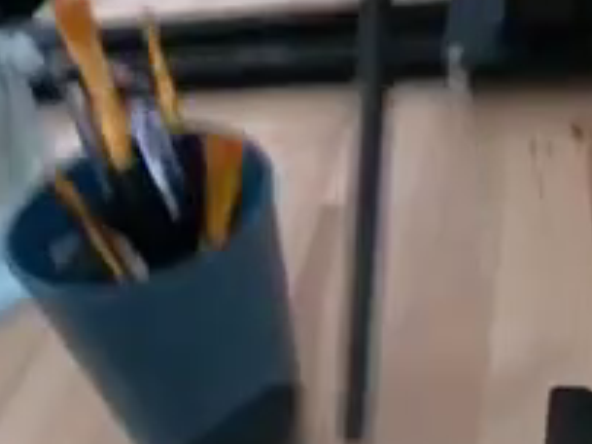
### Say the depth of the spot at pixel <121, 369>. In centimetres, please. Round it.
Roughly 29 cm.

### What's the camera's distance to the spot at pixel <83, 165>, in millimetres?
The depth is 328 mm.

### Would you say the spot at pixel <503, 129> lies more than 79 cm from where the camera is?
No.

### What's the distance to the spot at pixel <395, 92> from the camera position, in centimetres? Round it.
55 cm or so.

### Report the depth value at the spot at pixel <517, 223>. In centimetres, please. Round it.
The camera is 44 cm from the spot at pixel <517, 223>.

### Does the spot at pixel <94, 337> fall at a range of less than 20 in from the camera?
Yes.

